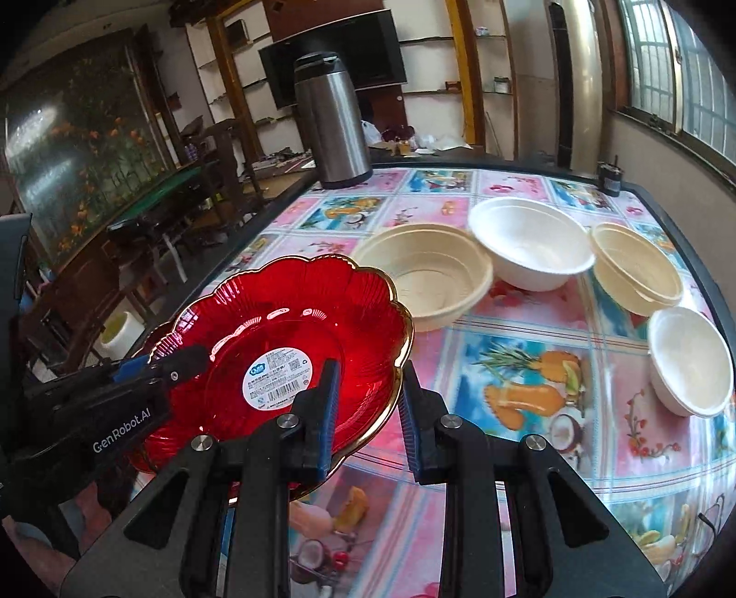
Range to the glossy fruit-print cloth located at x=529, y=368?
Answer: It's about 21.2 cm away.
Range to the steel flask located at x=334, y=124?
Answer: It's about 49.9 cm away.
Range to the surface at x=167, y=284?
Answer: It's about 193.9 cm away.
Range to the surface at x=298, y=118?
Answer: It's about 226.1 cm away.
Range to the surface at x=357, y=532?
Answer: It's about 14.9 cm away.
